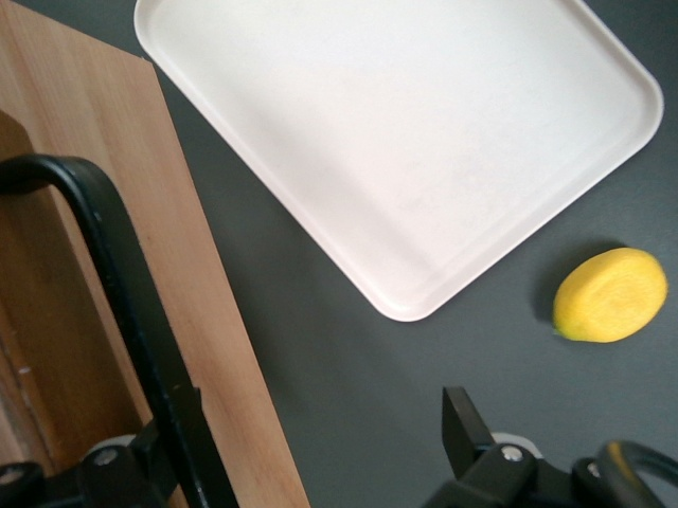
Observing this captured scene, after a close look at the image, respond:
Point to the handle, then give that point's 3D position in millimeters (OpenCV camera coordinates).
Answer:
(119, 270), at (-57, 4, 102)

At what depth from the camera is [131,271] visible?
0.106 metres

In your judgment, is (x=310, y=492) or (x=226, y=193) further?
(x=310, y=492)

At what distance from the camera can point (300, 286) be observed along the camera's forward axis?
1.272ft

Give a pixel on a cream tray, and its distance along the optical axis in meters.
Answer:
[403, 138], 0.341 meters

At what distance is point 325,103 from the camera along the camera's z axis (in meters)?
0.349

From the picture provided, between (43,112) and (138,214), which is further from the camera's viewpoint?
(138,214)

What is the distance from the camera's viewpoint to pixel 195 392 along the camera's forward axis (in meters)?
0.120

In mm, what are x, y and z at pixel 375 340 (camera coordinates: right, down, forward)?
(29, 80, 382)

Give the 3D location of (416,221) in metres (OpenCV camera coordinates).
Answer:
(0.062, -0.028, 0.351)

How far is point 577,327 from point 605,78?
7.37 inches

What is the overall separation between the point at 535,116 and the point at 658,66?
3.43 inches

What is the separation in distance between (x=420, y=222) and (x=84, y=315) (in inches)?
10.40

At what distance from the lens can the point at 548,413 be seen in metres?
0.360

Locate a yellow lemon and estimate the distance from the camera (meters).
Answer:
[612, 295], 0.294 meters

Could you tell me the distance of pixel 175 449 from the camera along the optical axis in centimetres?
10.8

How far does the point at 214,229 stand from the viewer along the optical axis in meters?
0.397

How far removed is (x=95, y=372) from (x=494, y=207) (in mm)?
297

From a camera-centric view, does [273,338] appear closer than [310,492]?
Yes

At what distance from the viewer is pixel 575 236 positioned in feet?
1.074
